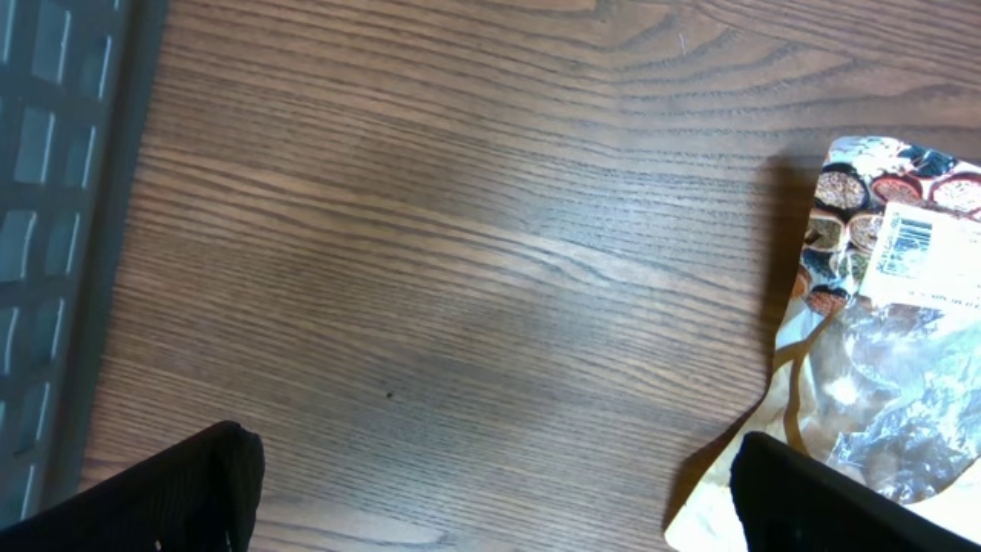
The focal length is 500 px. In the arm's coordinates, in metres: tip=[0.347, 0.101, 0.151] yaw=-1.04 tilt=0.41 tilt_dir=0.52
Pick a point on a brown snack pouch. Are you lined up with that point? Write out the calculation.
Brown snack pouch: at (866, 338)
Spot straight below the gripper: (489, 330)
Error right in the picture ≈ 0.172 m
Error up in the picture ≈ 0.002 m
Picture right, in the arm's axes = (cos(yaw), sin(yaw)) = (cos(-1.04), sin(-1.04)) = (0.506, -0.862)
Picture up, in the arm's axes = (-sin(yaw), cos(yaw)) = (0.862, 0.506)
Move = error right × picture right + error up × picture up = 0.172 × (0.506, -0.862) + 0.002 × (0.862, 0.506) = (0.089, -0.147) m
Target = tip + move = (0.347, 0.101) + (0.089, -0.147) = (0.436, -0.046) m
Distance to move = √(0.089² + (-0.147)²) = 0.172 m
Lined up (within 0.02 m)? 0.172 ≥ 0.02, so no
